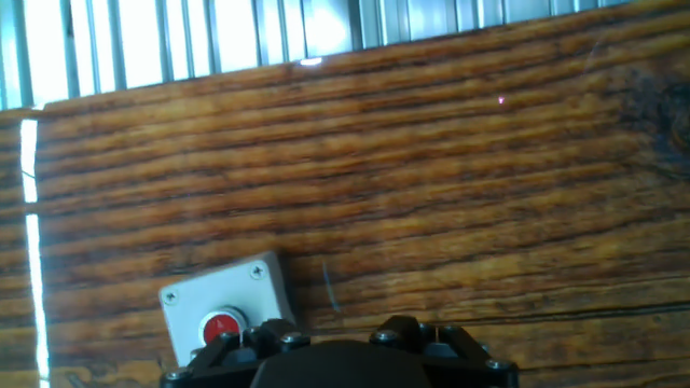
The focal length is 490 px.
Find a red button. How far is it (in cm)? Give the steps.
Location: (226, 322)
Opposite edges: (202, 332), (235, 321)
Size in pixels = sqrt((235 - 202)**2 + (332 - 321)**2) = 35 px
Physical size ~ 2.1 cm
Depth = focal length * physical size / size in pixels = 490 * 2.1 / 35 = 29.4 cm
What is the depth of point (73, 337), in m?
0.397
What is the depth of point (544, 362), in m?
0.392
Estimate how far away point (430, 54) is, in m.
0.389
